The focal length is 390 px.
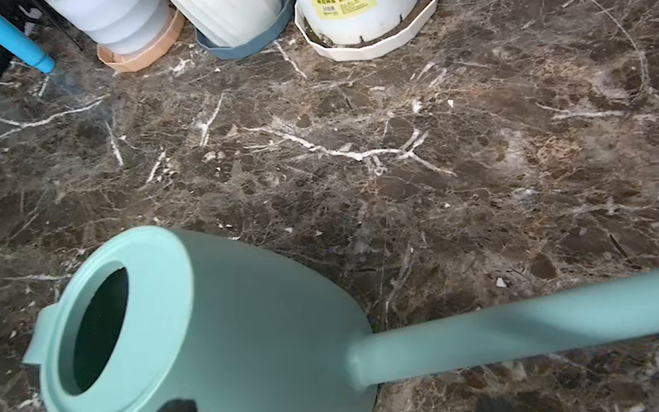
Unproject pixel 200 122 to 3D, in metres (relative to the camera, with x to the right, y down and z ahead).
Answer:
(-0.151, -0.091, 0.454)

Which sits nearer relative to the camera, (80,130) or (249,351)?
(249,351)

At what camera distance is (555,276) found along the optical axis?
0.899ft

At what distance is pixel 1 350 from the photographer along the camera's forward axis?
40.8 cm

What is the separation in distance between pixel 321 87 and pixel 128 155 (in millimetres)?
247

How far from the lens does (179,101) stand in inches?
19.00

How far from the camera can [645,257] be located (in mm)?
261

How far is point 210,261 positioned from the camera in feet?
0.55

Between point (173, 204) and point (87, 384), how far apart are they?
0.26m

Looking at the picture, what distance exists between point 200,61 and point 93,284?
0.38m

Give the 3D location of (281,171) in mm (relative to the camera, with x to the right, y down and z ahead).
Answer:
(-47, -32, 387)

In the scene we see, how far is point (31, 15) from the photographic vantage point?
0.68m

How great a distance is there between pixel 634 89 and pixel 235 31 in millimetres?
393

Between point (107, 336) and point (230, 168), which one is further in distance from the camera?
point (230, 168)

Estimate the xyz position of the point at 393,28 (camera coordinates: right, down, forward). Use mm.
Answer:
(67, -175, 408)

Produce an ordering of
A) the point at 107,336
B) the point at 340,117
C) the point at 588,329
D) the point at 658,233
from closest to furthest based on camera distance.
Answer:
the point at 588,329 → the point at 107,336 → the point at 658,233 → the point at 340,117

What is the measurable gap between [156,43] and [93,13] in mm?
80

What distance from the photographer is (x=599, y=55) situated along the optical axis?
0.33 m

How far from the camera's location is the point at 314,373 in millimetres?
199

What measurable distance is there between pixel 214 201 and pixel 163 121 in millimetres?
149

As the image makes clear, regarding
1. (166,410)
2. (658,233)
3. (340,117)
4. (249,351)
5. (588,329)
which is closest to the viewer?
(166,410)

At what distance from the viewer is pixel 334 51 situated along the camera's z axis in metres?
0.41

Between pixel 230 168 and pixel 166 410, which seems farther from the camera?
pixel 230 168
